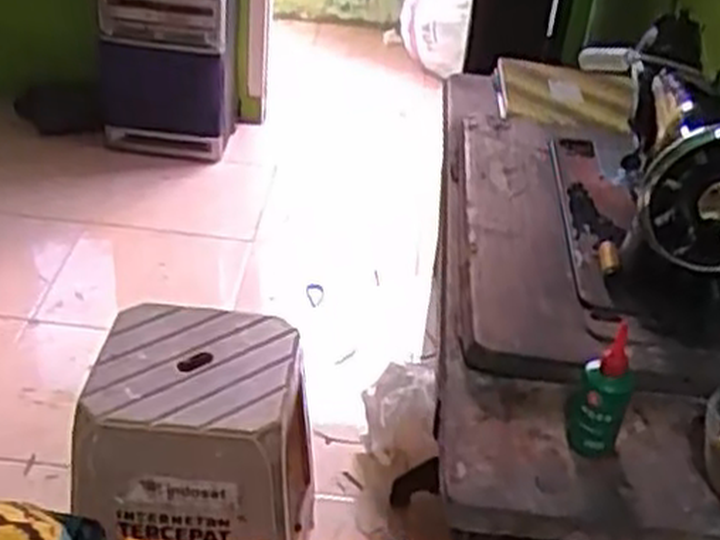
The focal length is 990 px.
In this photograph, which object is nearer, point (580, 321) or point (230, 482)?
point (580, 321)

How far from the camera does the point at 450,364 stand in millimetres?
931

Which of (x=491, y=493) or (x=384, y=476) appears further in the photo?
(x=384, y=476)

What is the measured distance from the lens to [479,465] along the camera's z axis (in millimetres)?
800

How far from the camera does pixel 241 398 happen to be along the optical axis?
140.0 centimetres

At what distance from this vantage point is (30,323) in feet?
7.134

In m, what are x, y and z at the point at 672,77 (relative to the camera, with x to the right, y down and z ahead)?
(0.331, -0.204, 1.049)

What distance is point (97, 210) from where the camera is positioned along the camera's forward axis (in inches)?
106.53

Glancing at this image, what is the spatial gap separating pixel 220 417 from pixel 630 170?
24.85 inches

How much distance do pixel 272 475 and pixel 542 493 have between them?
640 mm

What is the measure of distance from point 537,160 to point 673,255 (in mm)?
393

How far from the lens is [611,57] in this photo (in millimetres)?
1131

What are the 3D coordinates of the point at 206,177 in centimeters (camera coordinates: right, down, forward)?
(-45.1, -26.9, 294.2)

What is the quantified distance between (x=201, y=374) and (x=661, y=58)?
2.449ft

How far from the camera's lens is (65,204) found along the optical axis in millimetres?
2661

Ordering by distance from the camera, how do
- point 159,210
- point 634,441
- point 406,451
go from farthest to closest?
point 159,210
point 406,451
point 634,441

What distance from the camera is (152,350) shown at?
1.465 metres

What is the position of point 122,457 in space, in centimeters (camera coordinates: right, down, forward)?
(-32.1, 25.4, 134.8)

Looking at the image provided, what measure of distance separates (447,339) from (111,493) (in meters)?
0.651

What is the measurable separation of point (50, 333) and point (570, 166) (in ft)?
4.413

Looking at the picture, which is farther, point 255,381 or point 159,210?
point 159,210

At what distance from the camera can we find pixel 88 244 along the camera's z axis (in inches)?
106.70

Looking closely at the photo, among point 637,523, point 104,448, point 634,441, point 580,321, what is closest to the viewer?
point 637,523
